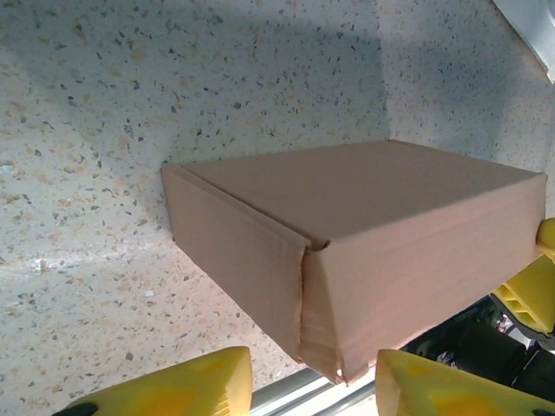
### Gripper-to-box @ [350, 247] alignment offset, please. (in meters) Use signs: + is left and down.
-0.009, -0.023

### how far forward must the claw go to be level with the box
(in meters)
0.019

